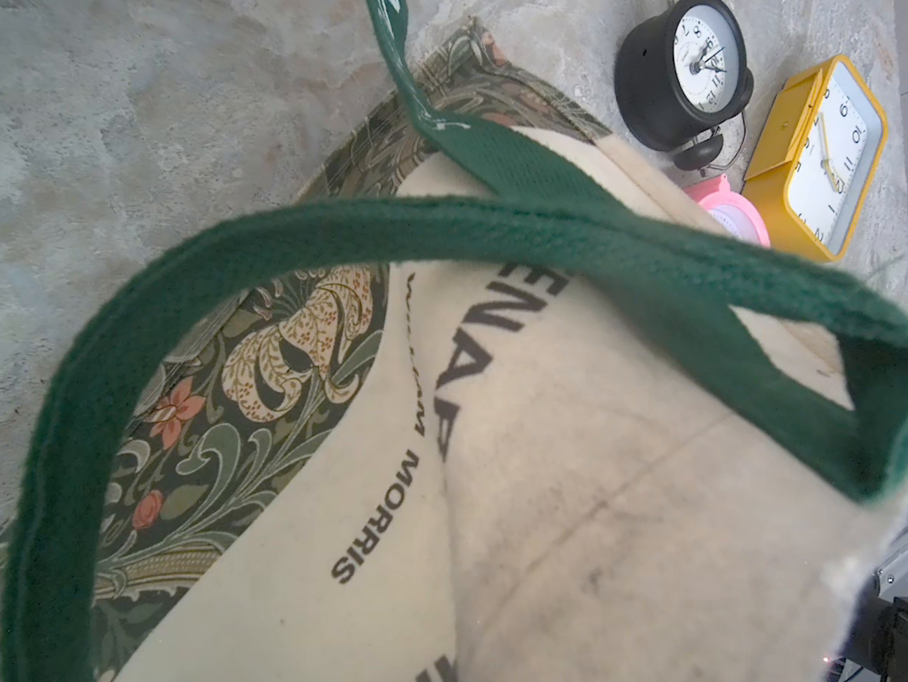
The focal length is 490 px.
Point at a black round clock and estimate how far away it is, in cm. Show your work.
Position in the image: (681, 65)
Edge pixels: (621, 111), (742, 36)
Span in pixels = sqrt((742 - 621)^2 + (111 - 36)^2) = 142 px
True span: about 10.9 cm
Depth = focal length * true span / span in pixels = 490 * 10.9 / 142 = 37.6 cm
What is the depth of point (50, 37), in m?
0.23
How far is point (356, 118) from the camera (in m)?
0.29
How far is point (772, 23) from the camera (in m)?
0.44
